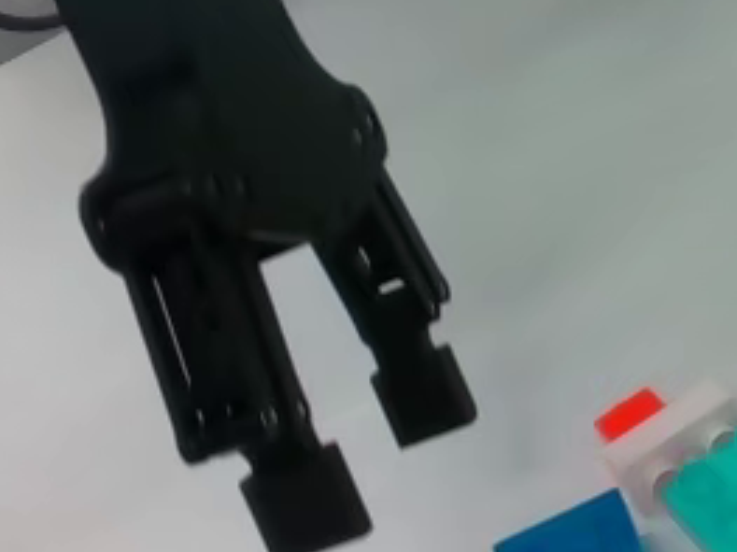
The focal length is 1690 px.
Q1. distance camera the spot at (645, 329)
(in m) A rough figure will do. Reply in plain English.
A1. The camera is 0.44 m from the spot at (645, 329).

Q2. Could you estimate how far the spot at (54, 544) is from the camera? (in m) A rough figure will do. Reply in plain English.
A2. Its depth is about 0.48 m.

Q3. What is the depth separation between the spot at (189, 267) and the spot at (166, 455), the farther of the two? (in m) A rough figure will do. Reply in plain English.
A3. 0.16 m.

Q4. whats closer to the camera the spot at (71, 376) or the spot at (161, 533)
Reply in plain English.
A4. The spot at (161, 533) is closest.

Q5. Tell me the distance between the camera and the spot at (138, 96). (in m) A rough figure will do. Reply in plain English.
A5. It's roughly 0.34 m from the lens.

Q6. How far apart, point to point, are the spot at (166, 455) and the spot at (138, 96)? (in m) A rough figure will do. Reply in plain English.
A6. It comes to 0.17 m.

